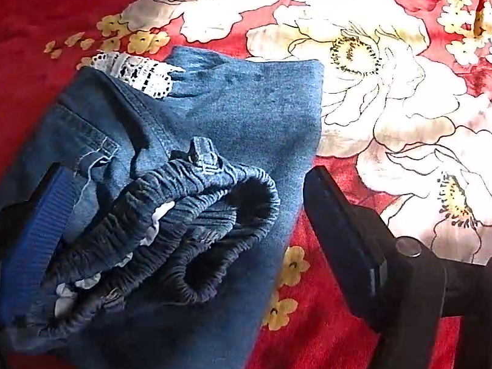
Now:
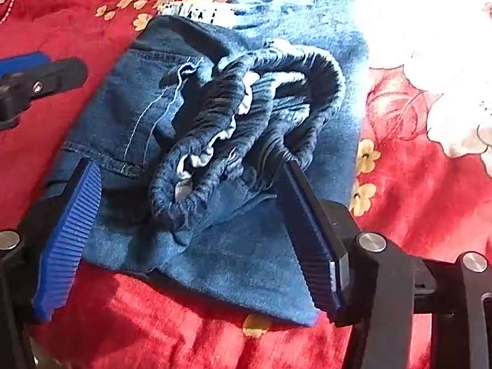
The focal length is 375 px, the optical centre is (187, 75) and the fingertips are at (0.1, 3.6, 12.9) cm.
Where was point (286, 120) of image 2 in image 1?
[197, 242]
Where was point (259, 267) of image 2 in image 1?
out of view
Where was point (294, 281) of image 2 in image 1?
out of view
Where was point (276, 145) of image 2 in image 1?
[175, 279]
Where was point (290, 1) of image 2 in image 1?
[237, 67]
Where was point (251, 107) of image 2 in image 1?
[157, 235]
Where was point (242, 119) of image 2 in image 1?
[142, 249]
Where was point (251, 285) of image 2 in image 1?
out of view
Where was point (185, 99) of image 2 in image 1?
[93, 196]
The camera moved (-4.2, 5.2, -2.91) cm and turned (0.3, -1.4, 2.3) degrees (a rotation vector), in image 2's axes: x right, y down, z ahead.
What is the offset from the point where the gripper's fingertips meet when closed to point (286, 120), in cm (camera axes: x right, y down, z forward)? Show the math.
In image 1: (197, 242)
Lens distortion: significant, but it mostly cancels in the depth
With the camera's turn undone = (197, 242) rotated by (-0.3, 1.4, -2.3) degrees = (213, 244)
Disparity in y = 244 - 120 = 124 px
Pixels from centre = 244 - 75 = 169 px
Depth = (focal length * move down - pixels from centre * move ahead) / disparity = (375 * 5.2 - 169 * (-2.91)) / 124 = (1950 - (-491.79)) / 124 = 2441.79 / 124 = 19.7 cm
Right of the camera = (x - centre x) * depth / focal length = (286 - 187) * 19.7 / 375 = 5.2 cm
Down from the camera = (y - centre y) * depth / focal length = (120 - 75) * 19.7 / 375 = 2.4 cm
From the fingertips = (right, down, depth) - fingertips = (5.2, 2.4, 19.7) - (0.1, 3.6, 12.9) = (5.1, -1.2, 6.8) cm
Is that point where the fingertips would close? no
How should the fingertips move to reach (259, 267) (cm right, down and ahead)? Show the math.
In image 1: out of view, so can't triangulate
Depth: about 16.4 cm
Right of the camera: about 3.5 cm
Down from the camera: about 9.4 cm
From the fingertips = (right, down, depth) - fingertips = (3.5, 9.4, 16.4) - (0.1, 3.6, 12.9) = (3.4, 5.8, 3.5) cm
Is that point where the fingertips would close? no
